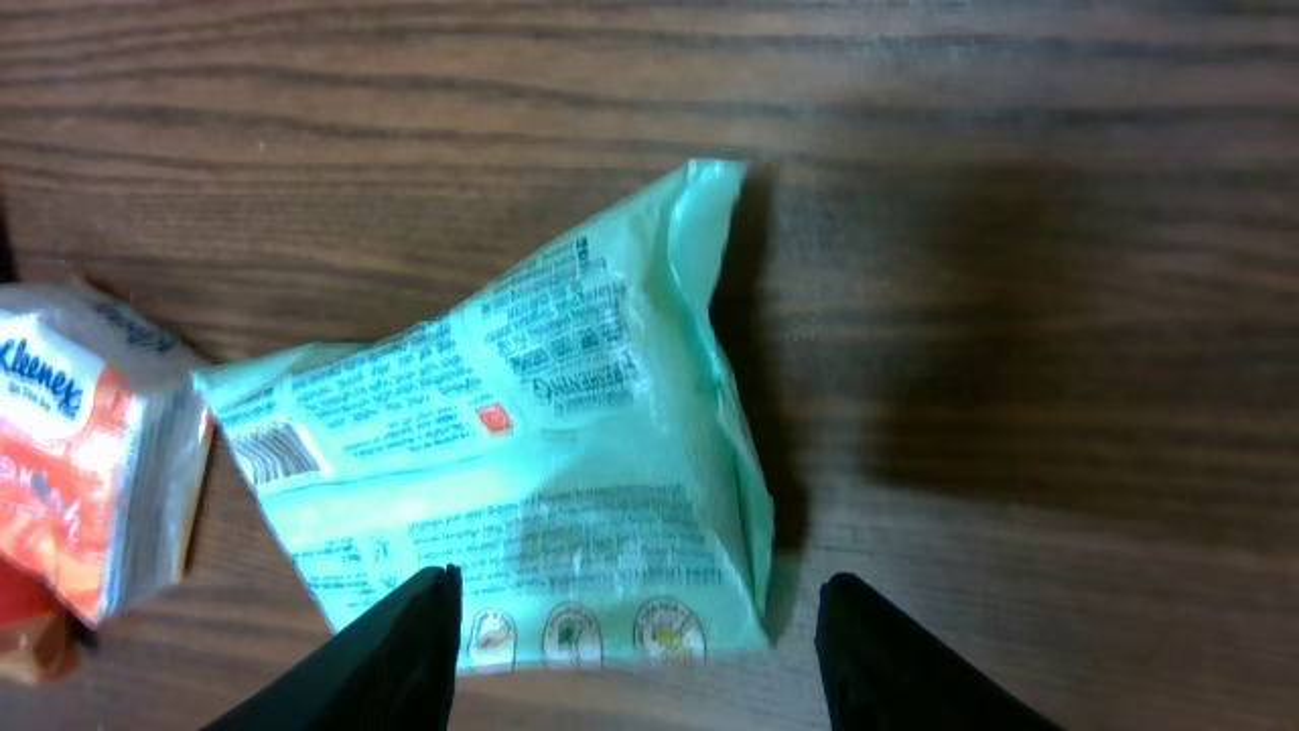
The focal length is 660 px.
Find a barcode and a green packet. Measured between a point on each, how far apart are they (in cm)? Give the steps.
Barcode: at (272, 455), depth ≈ 13.1 cm
Green packet: at (516, 445), depth ≈ 11.4 cm
Difference in the image plane ≈ 5.3 cm
Depth difference = 13.1 − 11.4 = 1.7 cm
Total distance = √(difference in the image plane² + depth difference²) = √(5.3² + 1.7²) = 5.6 cm
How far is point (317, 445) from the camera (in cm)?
12.7
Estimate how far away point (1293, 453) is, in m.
0.091
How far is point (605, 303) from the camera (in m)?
0.097
